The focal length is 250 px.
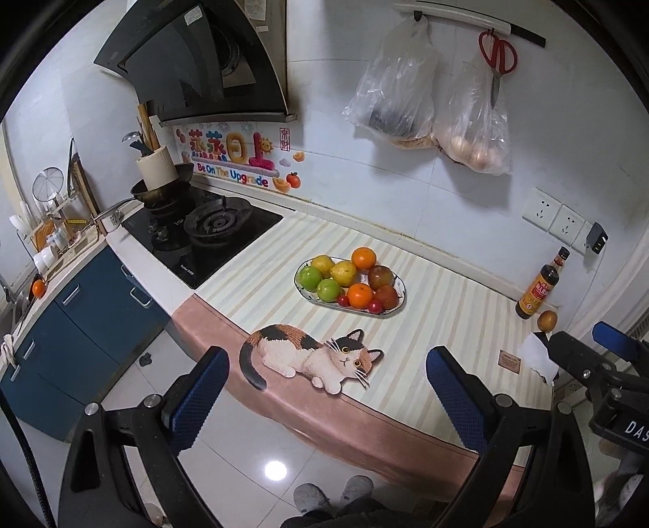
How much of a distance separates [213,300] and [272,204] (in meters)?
0.468

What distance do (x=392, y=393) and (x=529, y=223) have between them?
53.7cm

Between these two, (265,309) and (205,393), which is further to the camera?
(265,309)

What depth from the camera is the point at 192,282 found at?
62.9 centimetres

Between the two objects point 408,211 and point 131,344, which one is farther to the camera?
point 131,344

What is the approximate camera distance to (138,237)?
777 millimetres

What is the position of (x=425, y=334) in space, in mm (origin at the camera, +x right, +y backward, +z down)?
(233, -541, 138)

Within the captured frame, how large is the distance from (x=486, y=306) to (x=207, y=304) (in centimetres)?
76.1

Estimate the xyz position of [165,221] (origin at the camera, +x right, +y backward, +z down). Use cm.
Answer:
(-65.6, -84.6, -22.1)

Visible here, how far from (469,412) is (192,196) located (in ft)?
3.951

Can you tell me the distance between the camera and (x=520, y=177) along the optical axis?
420 millimetres

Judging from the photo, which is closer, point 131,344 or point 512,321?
point 512,321

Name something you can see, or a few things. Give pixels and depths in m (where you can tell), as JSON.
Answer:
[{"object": "gas hob", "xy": [203, 232], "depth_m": 0.756}, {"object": "dark sauce bottle", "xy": [540, 286], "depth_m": 0.483}, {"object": "white tissue", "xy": [540, 358]}, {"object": "brown kiwi", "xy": [548, 320]}, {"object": "oval fruit plate", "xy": [402, 289], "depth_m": 0.603}, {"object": "lone orange", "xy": [39, 287]}]

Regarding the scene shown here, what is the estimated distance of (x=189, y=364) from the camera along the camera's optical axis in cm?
122.6

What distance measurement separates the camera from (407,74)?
34.2 centimetres

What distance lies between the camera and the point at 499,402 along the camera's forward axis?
64mm

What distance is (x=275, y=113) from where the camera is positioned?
56.6 cm

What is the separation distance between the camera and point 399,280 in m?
0.621
